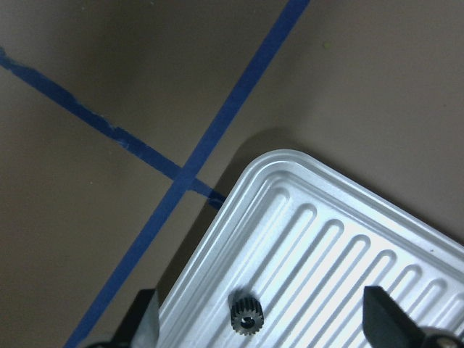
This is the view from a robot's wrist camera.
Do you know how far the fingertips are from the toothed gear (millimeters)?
About 79 mm.
